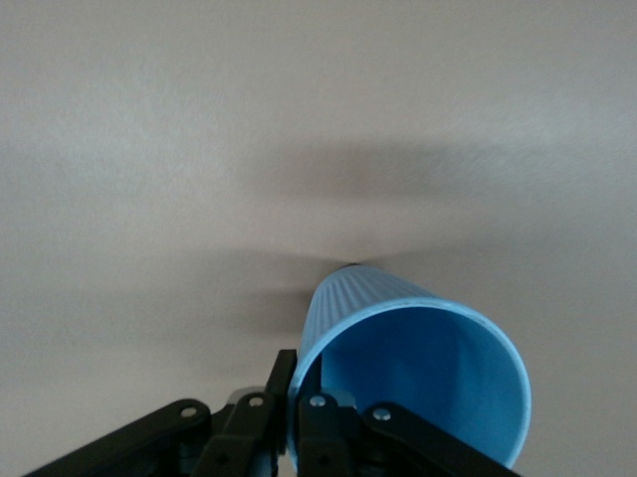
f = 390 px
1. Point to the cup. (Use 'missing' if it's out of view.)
(428, 367)
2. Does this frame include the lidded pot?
Nope.
